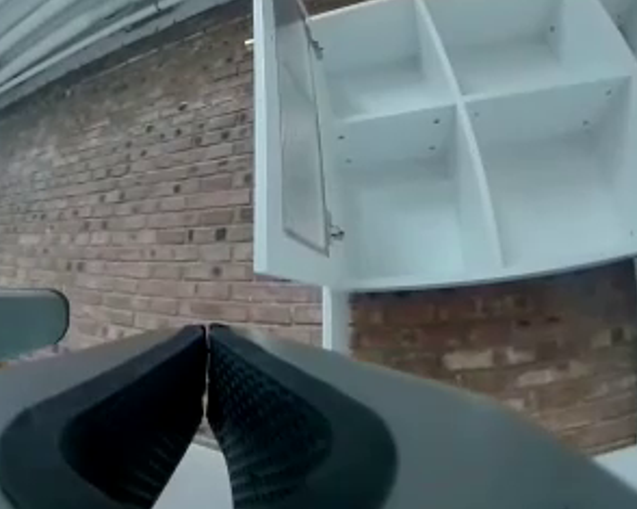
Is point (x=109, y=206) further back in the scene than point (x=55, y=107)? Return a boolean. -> false
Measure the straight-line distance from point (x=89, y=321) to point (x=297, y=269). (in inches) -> 42.3
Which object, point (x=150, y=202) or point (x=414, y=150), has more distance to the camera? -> point (x=150, y=202)
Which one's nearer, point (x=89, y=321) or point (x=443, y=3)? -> point (x=443, y=3)
